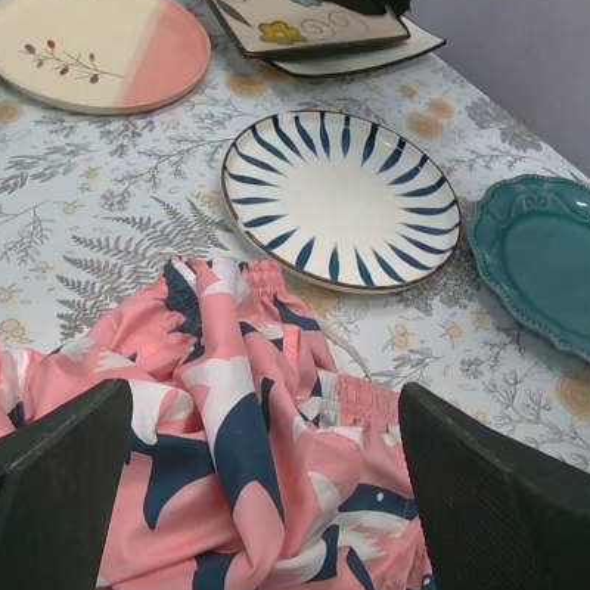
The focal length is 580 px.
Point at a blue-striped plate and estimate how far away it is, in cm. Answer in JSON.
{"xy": [328, 188], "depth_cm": 48.9}
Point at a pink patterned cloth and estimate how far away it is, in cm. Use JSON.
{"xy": [266, 549], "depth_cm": 21.7}
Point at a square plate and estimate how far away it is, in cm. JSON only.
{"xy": [269, 9], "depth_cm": 59.4}
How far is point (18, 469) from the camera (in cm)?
8.7
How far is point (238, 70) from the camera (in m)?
0.57
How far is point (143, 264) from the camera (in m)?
0.42
